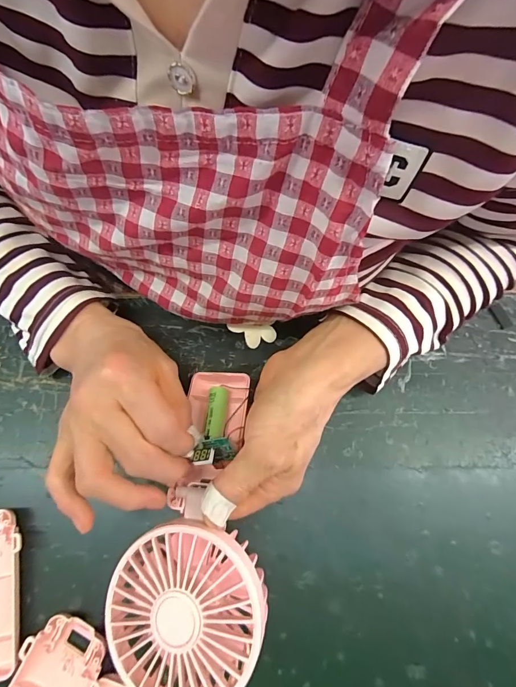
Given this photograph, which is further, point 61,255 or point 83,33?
point 61,255

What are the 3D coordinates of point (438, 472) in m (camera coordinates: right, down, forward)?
(0.136, 0.096, 0.283)

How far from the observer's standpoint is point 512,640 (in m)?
0.253

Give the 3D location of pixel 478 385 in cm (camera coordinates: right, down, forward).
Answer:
(17.9, 3.3, 30.2)

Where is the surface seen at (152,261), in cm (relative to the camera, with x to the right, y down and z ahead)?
(-6.7, -5.2, 22.5)

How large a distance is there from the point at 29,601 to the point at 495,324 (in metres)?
0.412

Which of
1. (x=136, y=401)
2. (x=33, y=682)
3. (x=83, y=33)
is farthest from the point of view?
(x=33, y=682)

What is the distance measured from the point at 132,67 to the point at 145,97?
0.038 feet

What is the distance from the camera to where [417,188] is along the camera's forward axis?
0.542 ft

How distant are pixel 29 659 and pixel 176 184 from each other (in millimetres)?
295

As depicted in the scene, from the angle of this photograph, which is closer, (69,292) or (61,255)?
(69,292)

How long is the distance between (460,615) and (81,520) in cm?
25.3

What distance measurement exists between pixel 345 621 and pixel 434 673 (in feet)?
0.200

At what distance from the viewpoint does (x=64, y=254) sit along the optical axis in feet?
0.946

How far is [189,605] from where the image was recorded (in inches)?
7.81

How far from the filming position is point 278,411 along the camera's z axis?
204mm

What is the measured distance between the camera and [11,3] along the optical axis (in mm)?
137

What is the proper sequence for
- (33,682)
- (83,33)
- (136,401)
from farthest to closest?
1. (33,682)
2. (136,401)
3. (83,33)

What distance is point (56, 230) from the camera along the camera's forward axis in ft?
0.730

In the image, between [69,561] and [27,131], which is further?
[69,561]

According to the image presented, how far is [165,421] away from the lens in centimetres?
20.8

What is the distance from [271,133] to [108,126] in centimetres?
6.6

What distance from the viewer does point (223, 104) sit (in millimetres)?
151
